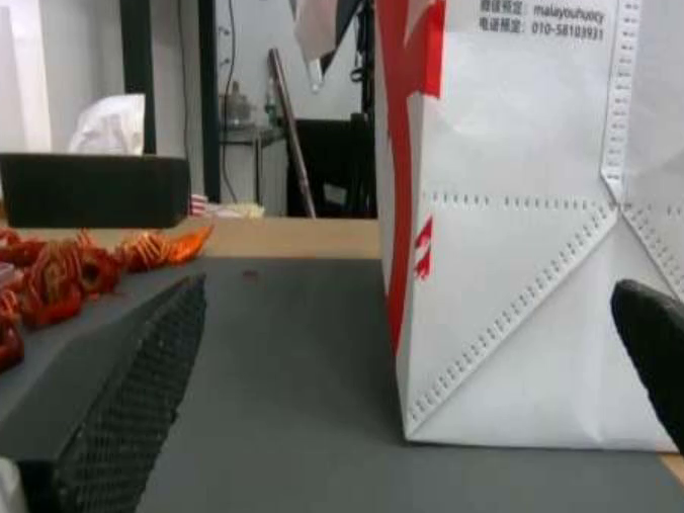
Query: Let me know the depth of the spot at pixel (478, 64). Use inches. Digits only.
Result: 8.5
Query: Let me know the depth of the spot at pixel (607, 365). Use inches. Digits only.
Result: 9.2
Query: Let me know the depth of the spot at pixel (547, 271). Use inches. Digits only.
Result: 9.0
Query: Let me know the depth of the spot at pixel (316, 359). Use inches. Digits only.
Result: 13.4
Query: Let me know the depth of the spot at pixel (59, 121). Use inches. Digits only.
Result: 32.8
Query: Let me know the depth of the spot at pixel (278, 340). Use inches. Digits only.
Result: 14.6
